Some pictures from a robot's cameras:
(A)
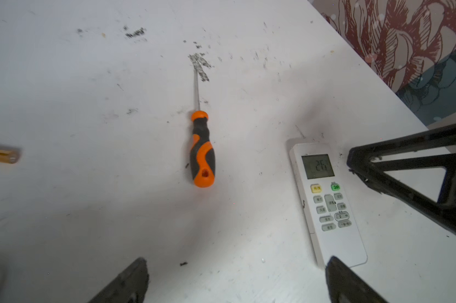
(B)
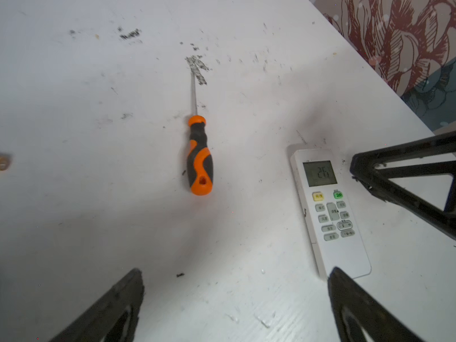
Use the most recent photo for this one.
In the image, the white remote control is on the right.
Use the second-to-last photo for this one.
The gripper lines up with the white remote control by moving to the right.
